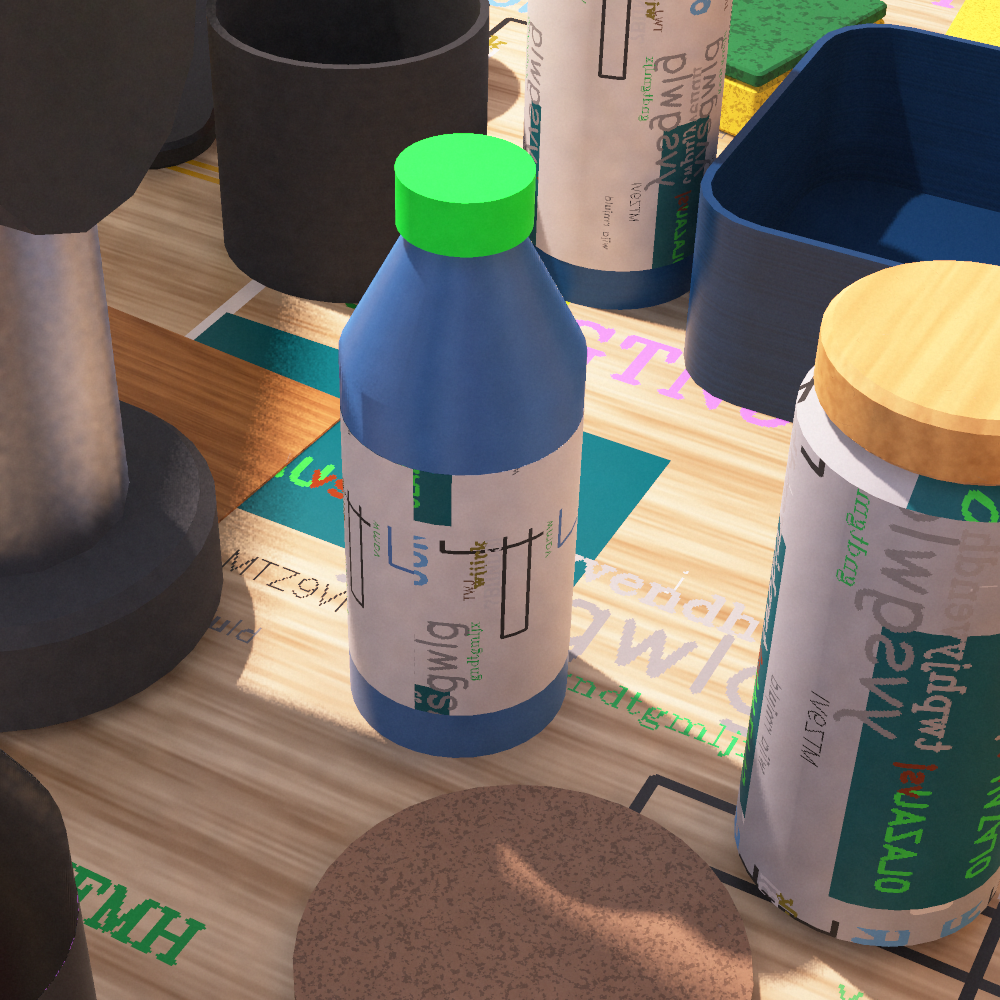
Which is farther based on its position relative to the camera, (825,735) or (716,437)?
(716,437)

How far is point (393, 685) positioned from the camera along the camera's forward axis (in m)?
0.47

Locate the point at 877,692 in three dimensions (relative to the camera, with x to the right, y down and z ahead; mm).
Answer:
(75, 38, 386)

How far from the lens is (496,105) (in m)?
0.75

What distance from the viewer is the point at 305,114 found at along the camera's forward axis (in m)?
0.60

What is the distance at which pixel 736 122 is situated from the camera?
0.73m

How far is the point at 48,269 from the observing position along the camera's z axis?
1.421ft

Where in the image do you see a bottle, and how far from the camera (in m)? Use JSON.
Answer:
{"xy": [461, 461], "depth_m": 0.423}

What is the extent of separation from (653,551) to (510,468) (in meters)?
0.13

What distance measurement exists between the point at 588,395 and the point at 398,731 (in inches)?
6.32

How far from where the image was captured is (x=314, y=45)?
2.213ft

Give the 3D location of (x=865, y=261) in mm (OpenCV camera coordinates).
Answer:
(104, -68, 550)

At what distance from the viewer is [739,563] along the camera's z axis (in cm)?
54.2

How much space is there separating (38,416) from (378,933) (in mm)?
144

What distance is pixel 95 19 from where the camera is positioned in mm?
399

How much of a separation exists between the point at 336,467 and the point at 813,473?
0.23m

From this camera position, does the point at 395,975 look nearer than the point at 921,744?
No

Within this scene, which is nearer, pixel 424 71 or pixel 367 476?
pixel 367 476
